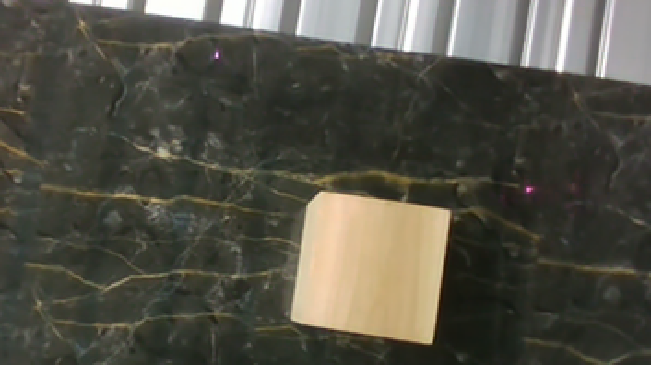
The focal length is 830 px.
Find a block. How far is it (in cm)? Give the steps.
Position in the image: (369, 266)
Edges: (360, 335), (381, 200)
Size in pixels = √((381 − 360)² + (335 − 200)²) = 137 px
Real size ≈ 6.1 cm
Distance from the camera = focal length × real size ÷ size in pixels = 830 × 6.1 ÷ 137 = 37.0 cm
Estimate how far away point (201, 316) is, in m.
0.427
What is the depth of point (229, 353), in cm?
42.6
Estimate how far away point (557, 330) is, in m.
0.428
